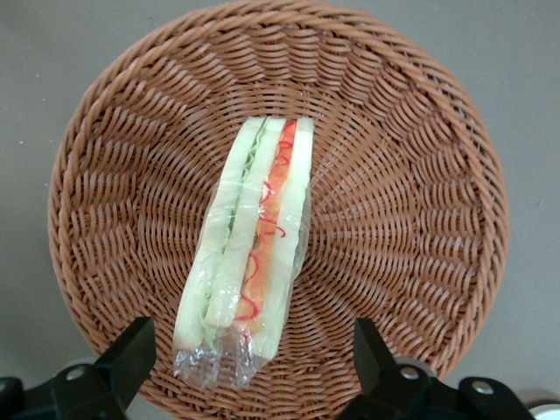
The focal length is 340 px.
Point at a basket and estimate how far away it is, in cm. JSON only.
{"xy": [411, 219], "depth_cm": 25.2}
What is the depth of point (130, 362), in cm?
12.5
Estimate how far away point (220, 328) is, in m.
0.149
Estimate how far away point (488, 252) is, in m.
0.206
